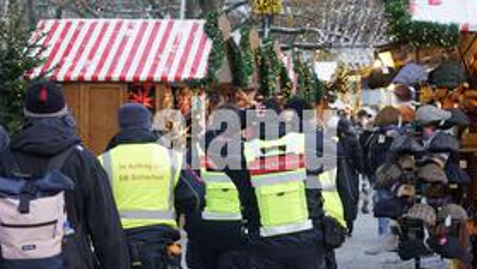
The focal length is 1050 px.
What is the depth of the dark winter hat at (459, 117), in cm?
996.1
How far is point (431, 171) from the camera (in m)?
9.742
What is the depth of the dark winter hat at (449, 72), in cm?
970.3
